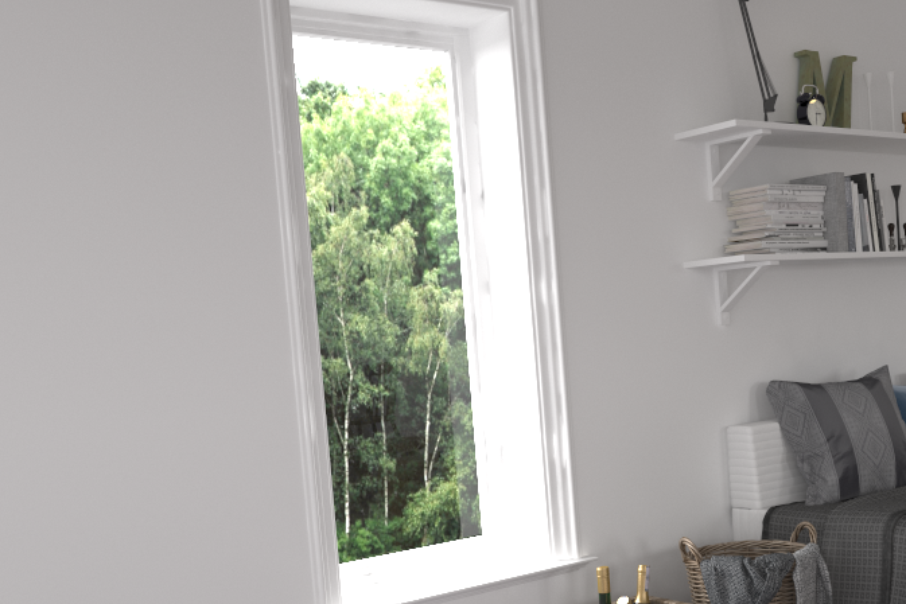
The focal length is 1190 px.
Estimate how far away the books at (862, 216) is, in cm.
419.6
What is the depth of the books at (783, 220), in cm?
402.0
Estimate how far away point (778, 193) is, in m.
3.982
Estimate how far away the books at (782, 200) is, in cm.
400.6
